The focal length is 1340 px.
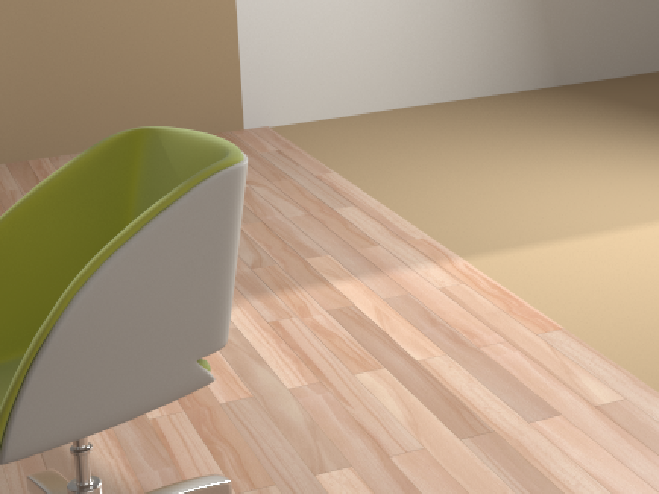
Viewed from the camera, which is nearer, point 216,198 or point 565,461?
point 216,198

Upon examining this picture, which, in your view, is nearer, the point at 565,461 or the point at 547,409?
the point at 565,461

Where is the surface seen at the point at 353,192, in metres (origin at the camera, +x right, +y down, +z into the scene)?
(0.08, -0.20, 4.80)

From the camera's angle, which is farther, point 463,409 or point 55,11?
point 55,11

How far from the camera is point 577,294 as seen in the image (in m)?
3.80

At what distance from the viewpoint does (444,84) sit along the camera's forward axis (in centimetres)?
602

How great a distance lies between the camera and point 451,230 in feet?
14.3

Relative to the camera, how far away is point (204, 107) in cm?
564

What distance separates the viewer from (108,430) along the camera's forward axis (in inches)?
125

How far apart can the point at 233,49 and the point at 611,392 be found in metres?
2.87

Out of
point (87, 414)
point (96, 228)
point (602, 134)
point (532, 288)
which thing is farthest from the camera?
point (602, 134)

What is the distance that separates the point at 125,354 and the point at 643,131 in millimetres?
3605

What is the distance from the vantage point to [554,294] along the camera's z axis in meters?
3.81

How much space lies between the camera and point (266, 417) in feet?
10.5

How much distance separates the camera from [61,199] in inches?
96.6

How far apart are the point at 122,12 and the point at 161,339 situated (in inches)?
132

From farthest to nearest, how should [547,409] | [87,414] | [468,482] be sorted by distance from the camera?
1. [547,409]
2. [468,482]
3. [87,414]

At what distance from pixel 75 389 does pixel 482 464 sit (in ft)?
3.52

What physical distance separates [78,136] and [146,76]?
366 millimetres

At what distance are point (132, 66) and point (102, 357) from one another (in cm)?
343

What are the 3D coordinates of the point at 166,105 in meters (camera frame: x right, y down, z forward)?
(-0.68, -0.59, 5.58)

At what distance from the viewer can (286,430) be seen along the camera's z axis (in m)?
3.13

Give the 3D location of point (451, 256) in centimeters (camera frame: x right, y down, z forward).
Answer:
(37, 2, 414)
